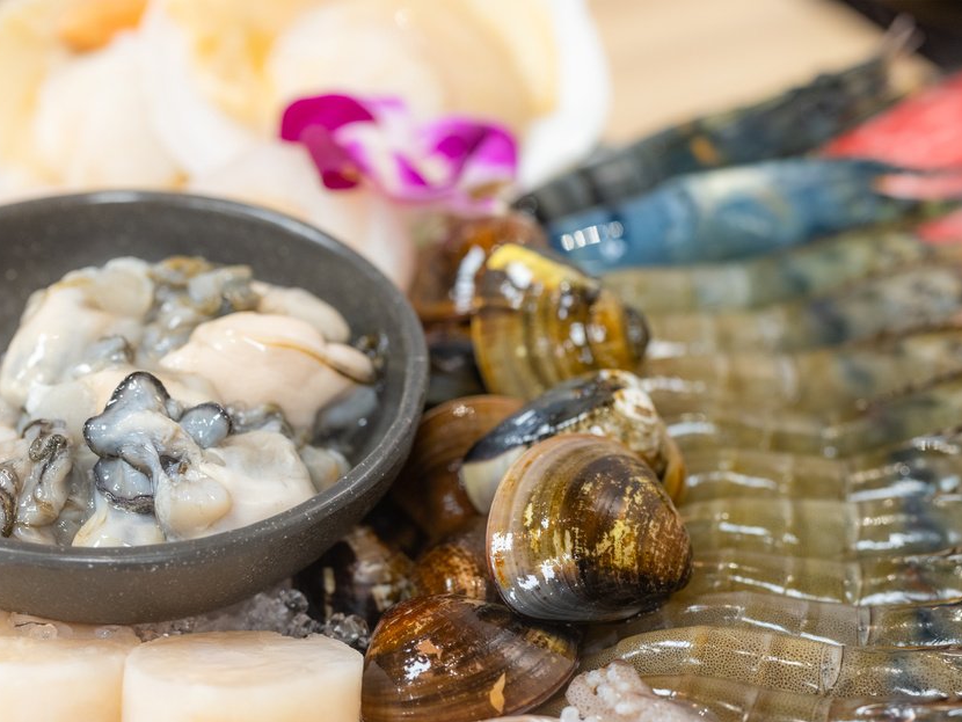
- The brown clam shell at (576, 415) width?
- About 3.5 centimetres across.
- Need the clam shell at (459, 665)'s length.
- It comes to about 3.6 centimetres.
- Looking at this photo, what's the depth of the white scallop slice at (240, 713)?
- Depth: 32.2 centimetres.
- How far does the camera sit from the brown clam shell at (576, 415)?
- Around 36.8 centimetres.
